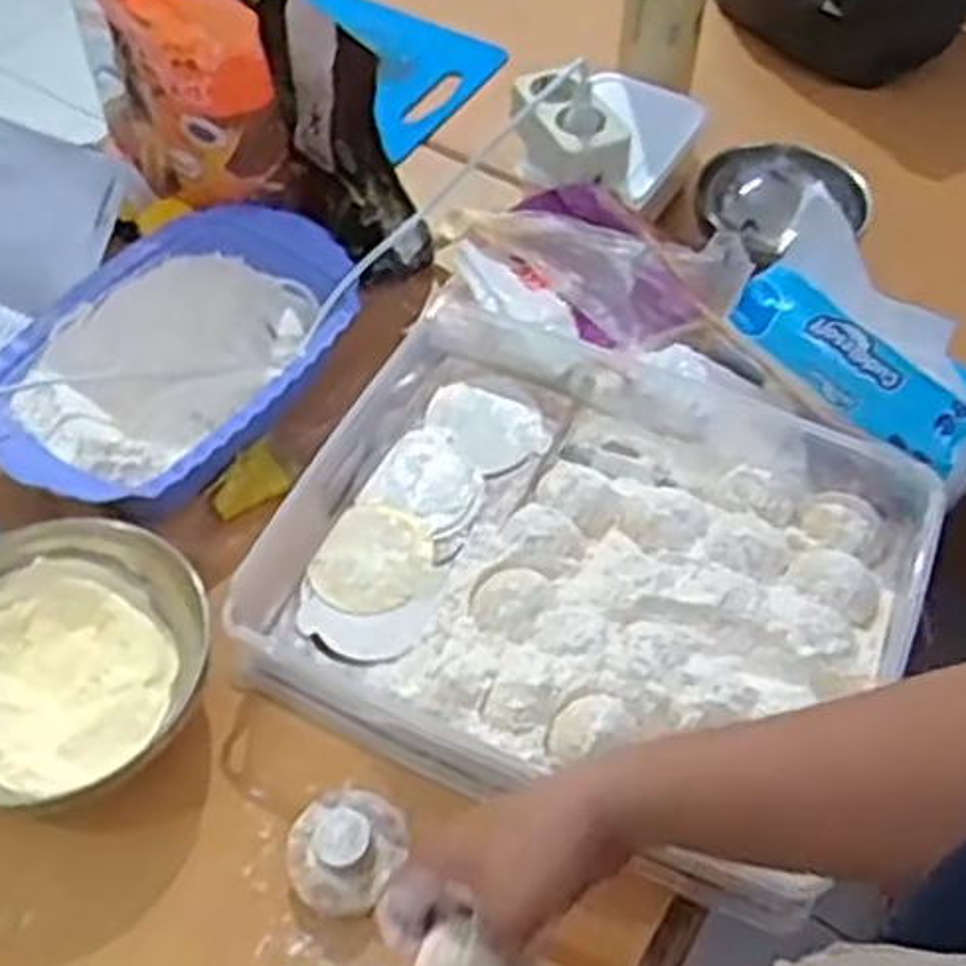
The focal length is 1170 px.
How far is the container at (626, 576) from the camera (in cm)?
72.3
